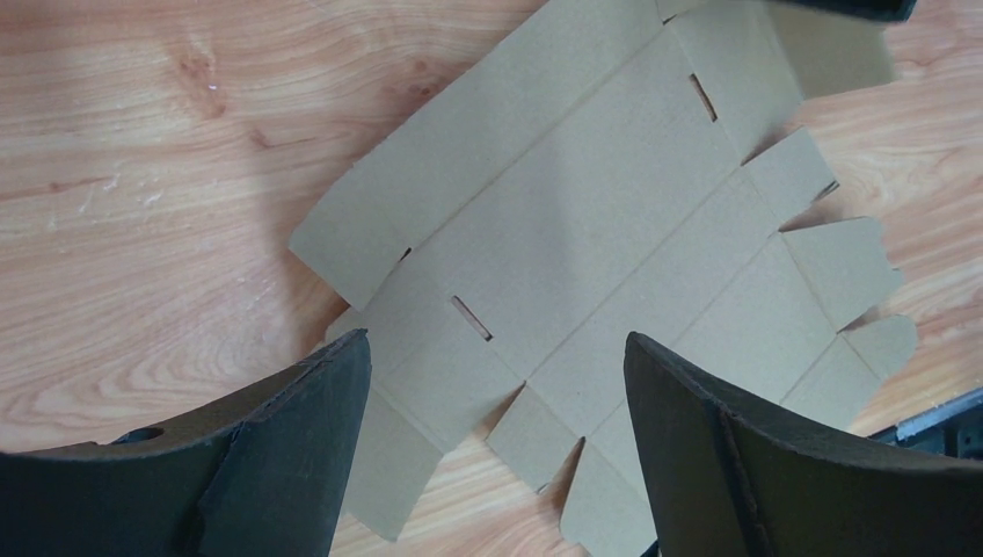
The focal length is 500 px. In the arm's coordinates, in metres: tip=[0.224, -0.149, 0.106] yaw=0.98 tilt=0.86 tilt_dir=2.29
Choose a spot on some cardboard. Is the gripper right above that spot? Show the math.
Cardboard: at (591, 234)
Spot straight below the gripper: (435, 304)
Error right in the picture: about 0.083 m
Error up in the picture: about 0.035 m
Picture right, in the arm's axes = (cos(yaw), sin(yaw)) = (cos(0.98), sin(0.98)) = (0.557, 0.830)
Picture up, in the arm's axes = (-sin(yaw), cos(yaw)) = (-0.830, 0.557)
Move = error right * picture right + error up * picture up = 0.083 * (0.557, 0.830) + 0.035 * (-0.830, 0.557) = (0.017, 0.088) m
Target = tip + move = (0.224, -0.149) + (0.017, 0.088) = (0.241, -0.061) m
Length of the move = sqrt(0.017^2 + 0.088^2) = 0.090 m
Lined up (within 0.02 m)? 0.090 >= 0.02, so no
